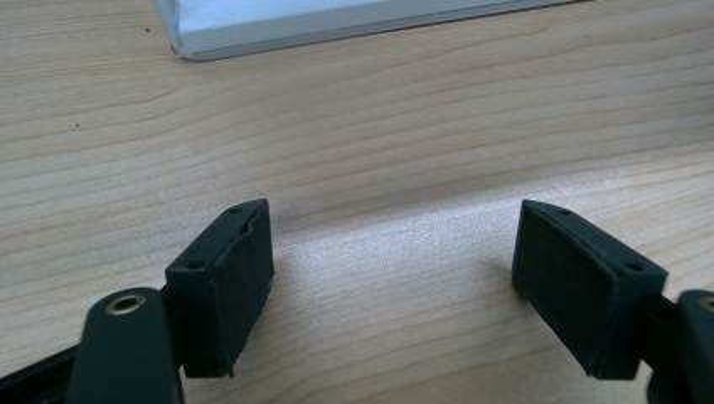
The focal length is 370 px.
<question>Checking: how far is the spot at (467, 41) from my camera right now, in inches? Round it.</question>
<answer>6 in or so.</answer>
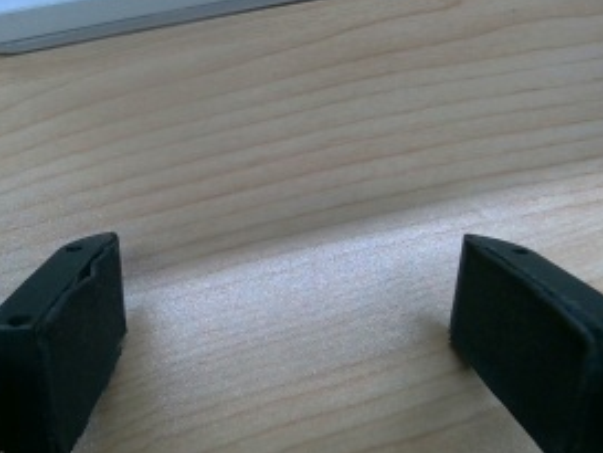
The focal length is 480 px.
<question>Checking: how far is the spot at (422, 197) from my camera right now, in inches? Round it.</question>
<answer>5 in or so.</answer>
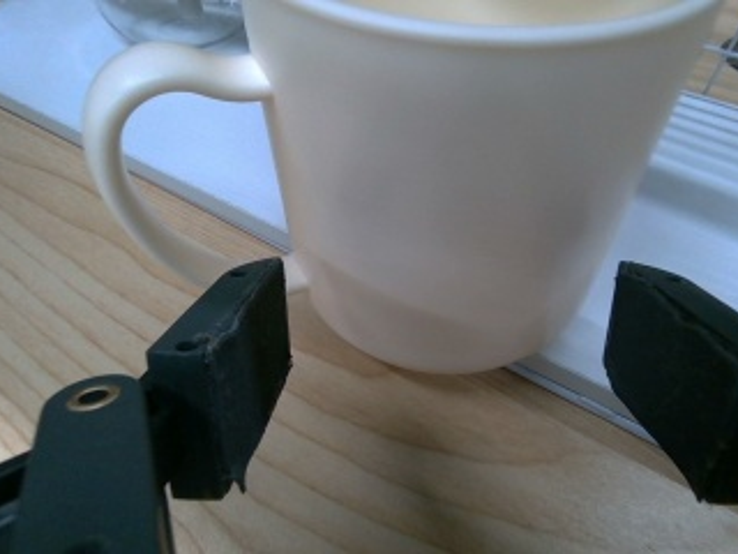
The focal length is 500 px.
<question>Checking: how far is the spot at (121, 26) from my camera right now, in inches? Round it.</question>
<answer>9 in or so.</answer>
